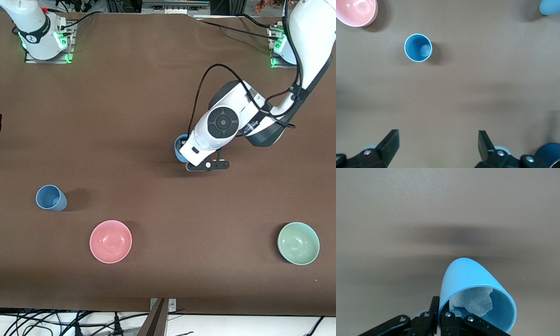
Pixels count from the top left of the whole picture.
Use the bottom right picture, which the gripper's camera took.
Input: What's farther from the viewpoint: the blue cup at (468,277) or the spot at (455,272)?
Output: The spot at (455,272) is further away.
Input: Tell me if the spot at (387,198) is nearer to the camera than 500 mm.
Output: yes
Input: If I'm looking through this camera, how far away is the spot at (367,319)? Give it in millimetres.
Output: Around 287 mm.
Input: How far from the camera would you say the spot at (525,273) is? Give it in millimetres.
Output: Somewhere near 269 mm.
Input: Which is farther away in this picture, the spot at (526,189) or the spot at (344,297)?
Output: Looks like the spot at (344,297).
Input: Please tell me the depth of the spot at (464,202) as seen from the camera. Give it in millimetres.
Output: Roughly 215 mm.
